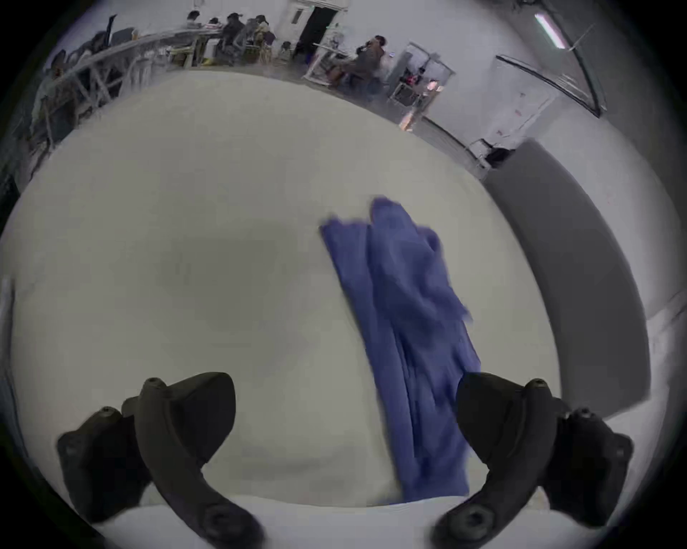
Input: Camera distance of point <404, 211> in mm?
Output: 367
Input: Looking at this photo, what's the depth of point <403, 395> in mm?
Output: 199
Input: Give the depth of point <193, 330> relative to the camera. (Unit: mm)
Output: 149
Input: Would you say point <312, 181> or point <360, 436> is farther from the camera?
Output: point <312, 181>
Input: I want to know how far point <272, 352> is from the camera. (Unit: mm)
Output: 173
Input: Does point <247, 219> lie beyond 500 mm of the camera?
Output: no
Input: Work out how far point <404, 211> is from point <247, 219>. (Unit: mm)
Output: 278
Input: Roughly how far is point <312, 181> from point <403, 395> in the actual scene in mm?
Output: 331
